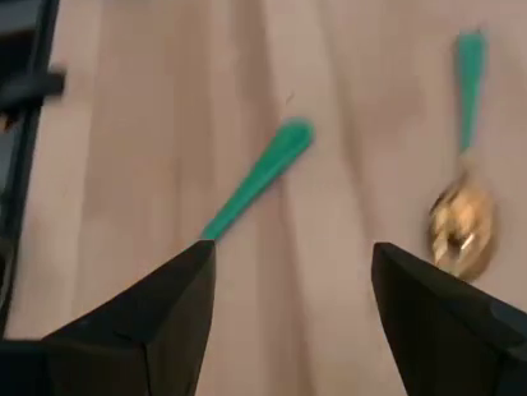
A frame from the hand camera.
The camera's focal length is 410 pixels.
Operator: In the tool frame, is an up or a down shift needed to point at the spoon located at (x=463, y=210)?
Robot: Down.
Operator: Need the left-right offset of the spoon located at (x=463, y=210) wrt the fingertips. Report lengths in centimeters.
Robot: Right 10.3 cm.
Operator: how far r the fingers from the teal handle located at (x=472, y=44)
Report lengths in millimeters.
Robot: About 235 mm.
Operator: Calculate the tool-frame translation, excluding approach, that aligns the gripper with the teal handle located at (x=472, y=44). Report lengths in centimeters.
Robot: Right 13.1 cm; up 4.8 cm.
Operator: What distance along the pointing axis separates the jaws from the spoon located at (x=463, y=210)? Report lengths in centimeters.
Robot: About 11.1 cm.
